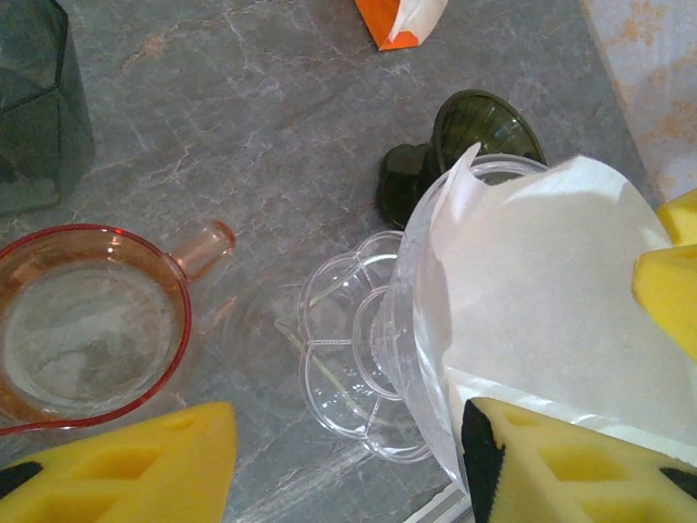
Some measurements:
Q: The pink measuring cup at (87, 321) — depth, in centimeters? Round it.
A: ~23 cm.
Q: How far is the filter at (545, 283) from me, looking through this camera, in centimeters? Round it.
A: ~13 cm.
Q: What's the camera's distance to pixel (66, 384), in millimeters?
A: ~221 mm.
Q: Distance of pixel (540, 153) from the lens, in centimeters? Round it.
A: ~31 cm.
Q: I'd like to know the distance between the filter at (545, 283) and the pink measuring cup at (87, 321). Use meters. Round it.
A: ~0.23 m.
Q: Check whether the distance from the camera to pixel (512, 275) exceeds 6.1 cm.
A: Yes.
